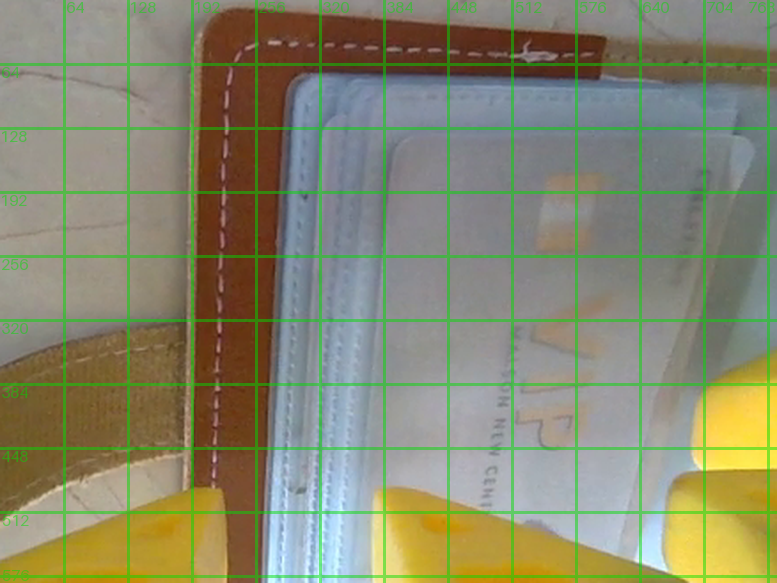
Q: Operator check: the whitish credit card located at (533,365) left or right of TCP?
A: Right.
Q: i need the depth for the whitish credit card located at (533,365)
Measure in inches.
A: 4 in.
